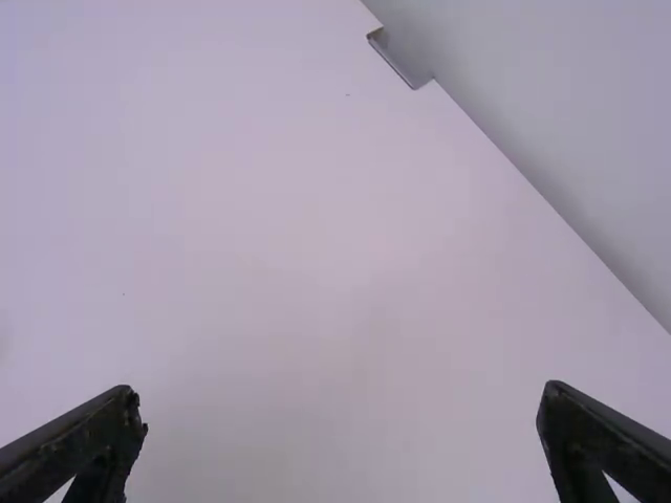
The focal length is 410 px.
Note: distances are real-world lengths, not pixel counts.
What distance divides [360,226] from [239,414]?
0.140 m

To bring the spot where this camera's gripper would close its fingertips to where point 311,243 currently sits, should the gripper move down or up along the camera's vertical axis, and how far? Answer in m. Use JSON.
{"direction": "up", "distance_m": 0.043}

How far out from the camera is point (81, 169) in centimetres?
23.0

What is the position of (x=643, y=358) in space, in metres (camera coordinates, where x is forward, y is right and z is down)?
(0.333, 0.251, 0.084)

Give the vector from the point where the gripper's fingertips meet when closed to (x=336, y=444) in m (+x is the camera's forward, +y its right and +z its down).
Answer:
(0.131, -0.001, 0.069)

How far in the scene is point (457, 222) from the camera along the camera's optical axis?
314 mm

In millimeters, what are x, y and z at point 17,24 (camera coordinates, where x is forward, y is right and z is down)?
(247, -193, -140)

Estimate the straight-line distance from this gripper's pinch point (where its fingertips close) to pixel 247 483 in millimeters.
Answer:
142

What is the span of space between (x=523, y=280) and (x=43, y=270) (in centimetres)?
31.4

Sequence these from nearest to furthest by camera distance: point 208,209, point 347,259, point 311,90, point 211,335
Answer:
1. point 211,335
2. point 208,209
3. point 347,259
4. point 311,90

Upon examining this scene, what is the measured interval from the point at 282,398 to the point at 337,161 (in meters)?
0.164

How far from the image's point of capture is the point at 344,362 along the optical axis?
244 millimetres

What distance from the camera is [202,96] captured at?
0.275m

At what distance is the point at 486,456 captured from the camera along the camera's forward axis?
254 millimetres

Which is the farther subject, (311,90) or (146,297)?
(311,90)

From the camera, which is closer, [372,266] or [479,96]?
[372,266]

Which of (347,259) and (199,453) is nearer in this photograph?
(199,453)

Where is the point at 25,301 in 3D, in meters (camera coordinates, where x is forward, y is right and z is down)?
(0.198, -0.152, 0.022)

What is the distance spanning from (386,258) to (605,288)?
0.685 ft

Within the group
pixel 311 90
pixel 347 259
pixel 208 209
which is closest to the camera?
pixel 208 209

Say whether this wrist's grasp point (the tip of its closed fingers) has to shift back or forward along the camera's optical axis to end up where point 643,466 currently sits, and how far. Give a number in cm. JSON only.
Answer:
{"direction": "back", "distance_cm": 3.2}

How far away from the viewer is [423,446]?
24.2 centimetres

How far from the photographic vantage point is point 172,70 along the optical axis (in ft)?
0.897

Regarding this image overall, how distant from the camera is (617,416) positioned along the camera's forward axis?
0.073 metres

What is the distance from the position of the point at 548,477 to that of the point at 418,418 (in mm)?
100

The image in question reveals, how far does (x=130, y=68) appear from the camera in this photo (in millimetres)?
263
